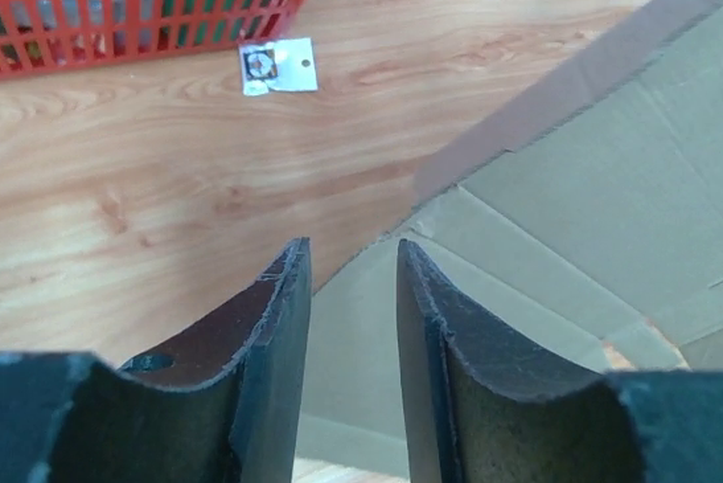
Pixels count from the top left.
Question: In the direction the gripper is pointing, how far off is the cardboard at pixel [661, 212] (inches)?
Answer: 2.9 in

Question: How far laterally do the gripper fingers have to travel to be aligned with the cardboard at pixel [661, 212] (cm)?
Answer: right by 14.0 cm

